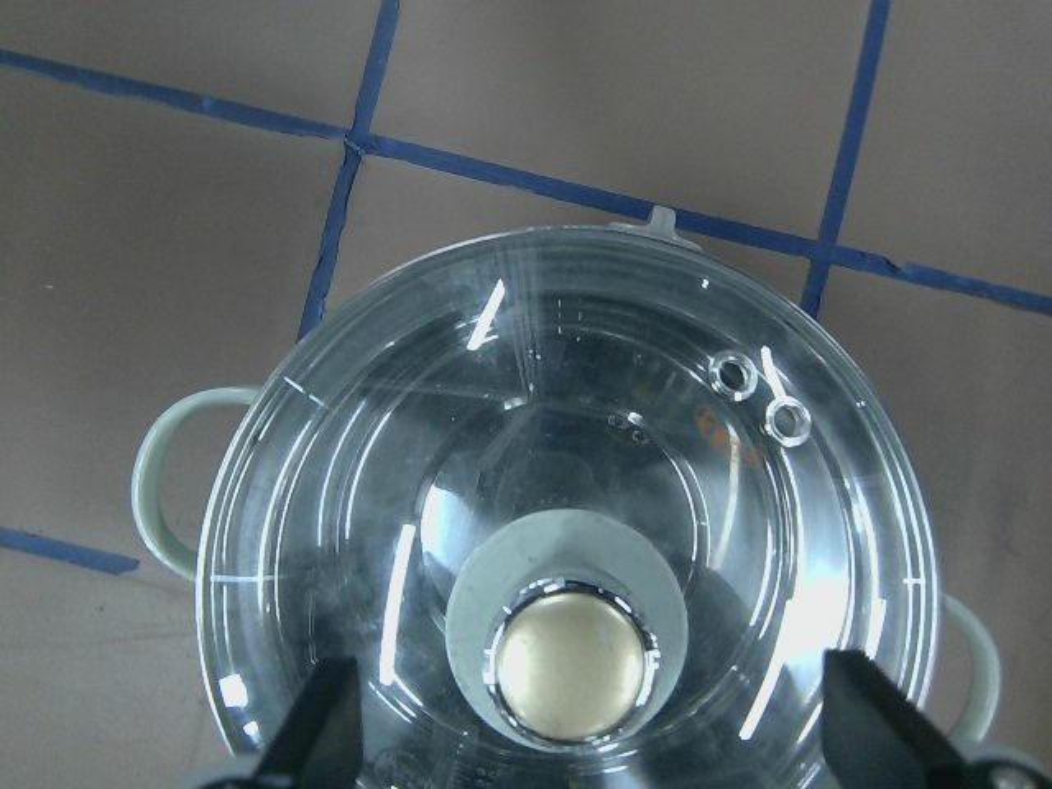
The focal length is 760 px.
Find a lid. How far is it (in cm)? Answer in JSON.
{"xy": [516, 526], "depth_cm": 21.7}
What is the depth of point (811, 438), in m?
0.255
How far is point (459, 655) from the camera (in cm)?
21.3
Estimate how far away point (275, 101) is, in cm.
38.7
